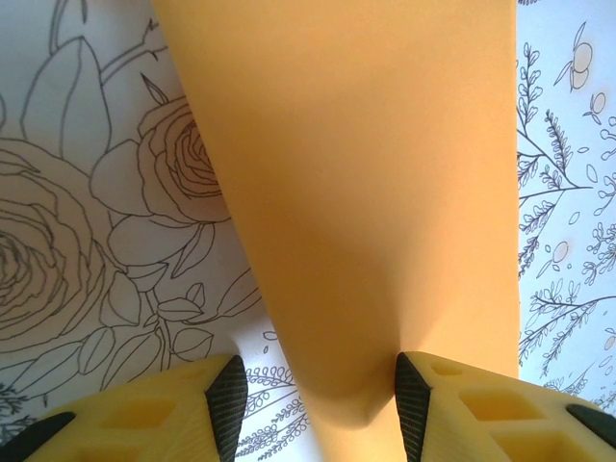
From the camera, how far is point column 331, row 259 (millimeters)?
Answer:
85mm
From the camera, how far is point column 234, row 391 (millimeters)?
Answer:
87mm
From the camera, how far is point column 468, row 347 (millimeters)?
Answer:
123mm
From the camera, how far is point column 179, row 126 (millimeters)?
Answer:
71mm
From the camera, how far is point column 115, row 94 (millimeters)?
Answer:
65mm
From the camera, how far is point column 464, row 179 (millimeters)?
Answer:
98mm
